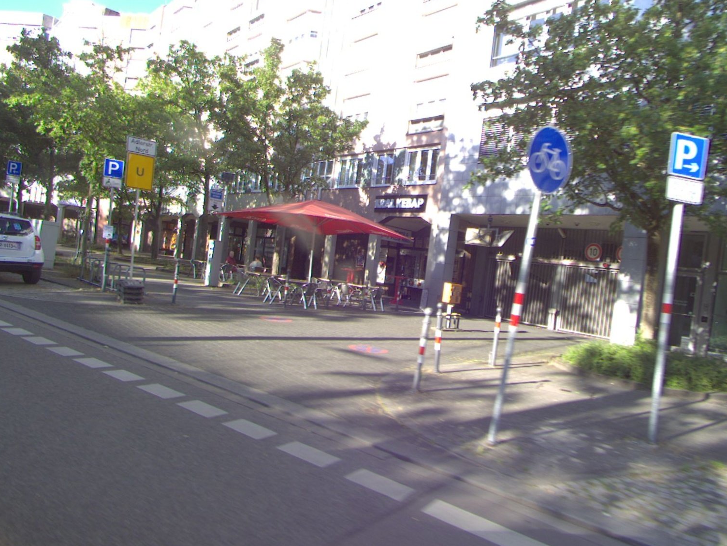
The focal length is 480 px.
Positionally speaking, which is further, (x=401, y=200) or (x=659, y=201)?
(x=401, y=200)

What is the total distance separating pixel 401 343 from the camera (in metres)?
10.1

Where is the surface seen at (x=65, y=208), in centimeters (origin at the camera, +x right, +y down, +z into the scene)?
(-2840, -586, 4834)

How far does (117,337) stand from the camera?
7624 millimetres

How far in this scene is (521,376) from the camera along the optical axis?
7799 mm

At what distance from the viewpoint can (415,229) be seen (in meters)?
22.3

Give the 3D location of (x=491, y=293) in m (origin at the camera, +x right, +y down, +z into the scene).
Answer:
(5.40, 0.83, 19.64)

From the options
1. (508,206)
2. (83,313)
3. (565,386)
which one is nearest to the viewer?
(565,386)

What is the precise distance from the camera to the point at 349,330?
10.9 metres

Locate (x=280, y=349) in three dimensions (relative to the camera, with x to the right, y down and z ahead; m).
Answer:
(-1.35, 1.21, 7.98)

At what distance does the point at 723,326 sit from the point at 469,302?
354 inches

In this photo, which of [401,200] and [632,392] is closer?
[632,392]

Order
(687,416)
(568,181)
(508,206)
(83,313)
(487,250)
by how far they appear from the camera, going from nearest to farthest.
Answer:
(568,181) < (687,416) < (83,313) < (508,206) < (487,250)

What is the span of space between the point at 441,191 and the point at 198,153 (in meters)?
12.4

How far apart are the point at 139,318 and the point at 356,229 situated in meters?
9.82

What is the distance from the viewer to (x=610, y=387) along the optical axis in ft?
24.9

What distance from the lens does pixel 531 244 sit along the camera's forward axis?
22.1m

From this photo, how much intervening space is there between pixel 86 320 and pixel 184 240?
35.3 metres

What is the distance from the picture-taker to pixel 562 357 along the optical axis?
9.63m

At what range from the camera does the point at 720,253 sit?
522 inches

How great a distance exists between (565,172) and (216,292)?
1325 centimetres

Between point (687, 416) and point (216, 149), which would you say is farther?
point (216, 149)

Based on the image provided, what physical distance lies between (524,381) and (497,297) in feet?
42.0
